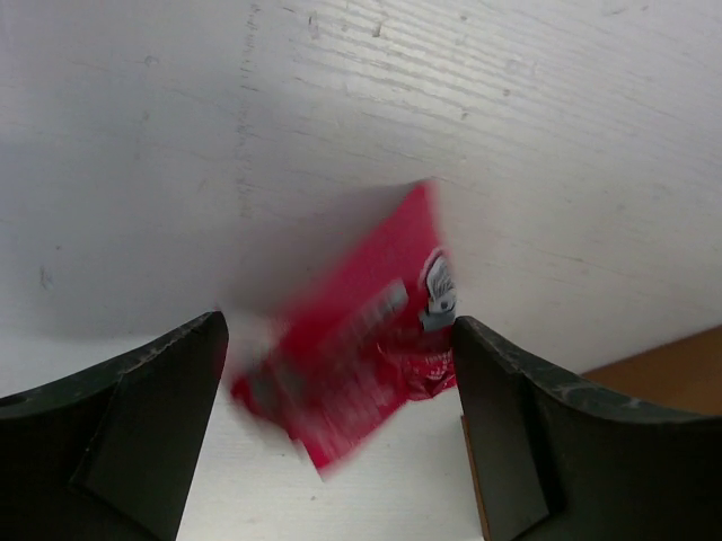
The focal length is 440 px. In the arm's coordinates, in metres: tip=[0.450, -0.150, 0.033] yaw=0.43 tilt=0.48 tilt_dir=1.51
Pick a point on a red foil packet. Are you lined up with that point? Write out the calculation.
Red foil packet: at (362, 349)
Going straight down, the gripper lands at: (336, 324)
Offset right in the image ≈ 0.003 m
Offset up in the image ≈ 0.004 m
Image right, in the arm's axes = (cos(yaw), sin(yaw)) = (cos(0.43), sin(0.43)) = (0.909, 0.417)
Image up, in the arm's axes = (-sin(yaw), cos(yaw)) = (-0.417, 0.909)
Move = offset right × image right + offset up × image up = 0.003 × (0.909, 0.417) + 0.004 × (-0.417, 0.909) = (0.001, 0.005) m
Target = tip + move = (0.450, -0.150) + (0.001, 0.005) = (0.451, -0.145) m
Length of the move = √(0.001² + 0.005²) = 0.005 m
Lined up (within 0.02 m)? 0.005 < 0.02, so yes
